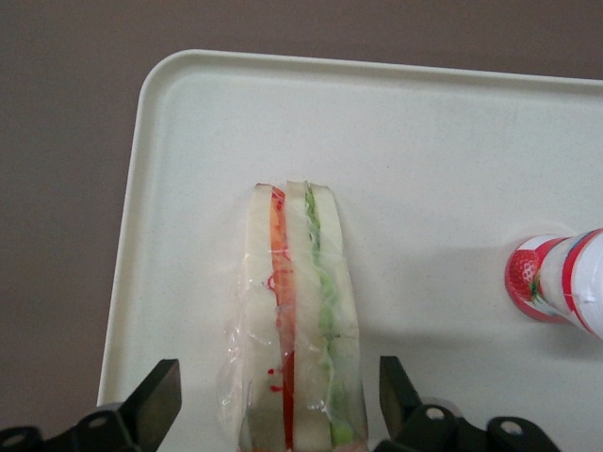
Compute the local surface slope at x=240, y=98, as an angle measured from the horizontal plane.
1 degree.
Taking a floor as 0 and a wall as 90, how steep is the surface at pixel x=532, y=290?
88 degrees.
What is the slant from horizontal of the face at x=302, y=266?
51 degrees.
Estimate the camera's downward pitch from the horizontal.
84 degrees.
